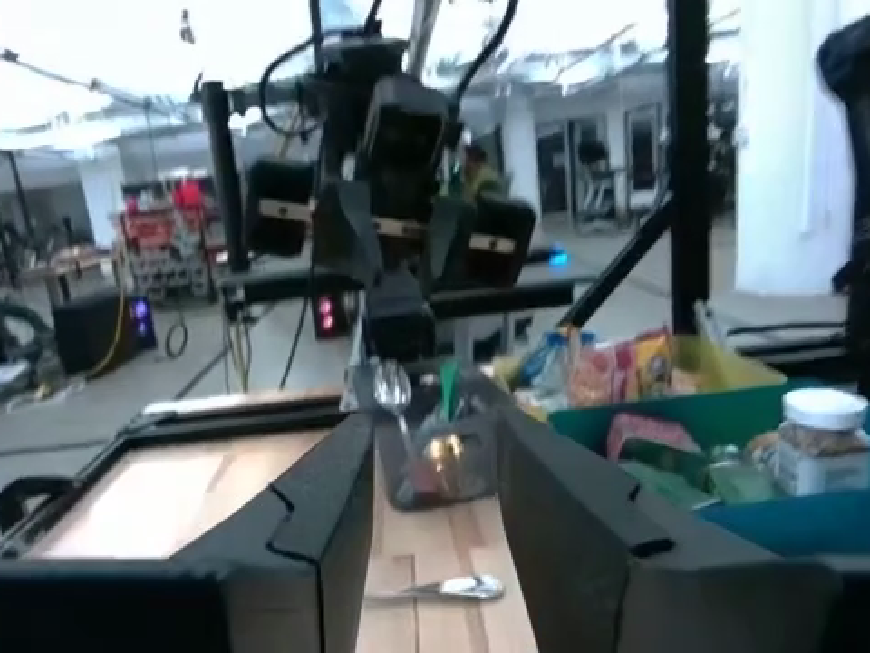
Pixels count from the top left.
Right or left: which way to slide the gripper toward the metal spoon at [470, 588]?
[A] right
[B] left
[A]
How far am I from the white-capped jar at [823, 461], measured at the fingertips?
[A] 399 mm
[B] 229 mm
[A]
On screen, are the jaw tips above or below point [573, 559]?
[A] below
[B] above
[B]
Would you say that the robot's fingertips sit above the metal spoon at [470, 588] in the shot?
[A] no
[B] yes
[B]
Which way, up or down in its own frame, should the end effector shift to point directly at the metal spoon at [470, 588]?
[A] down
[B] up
[A]
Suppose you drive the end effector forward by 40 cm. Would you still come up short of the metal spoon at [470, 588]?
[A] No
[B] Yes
[A]
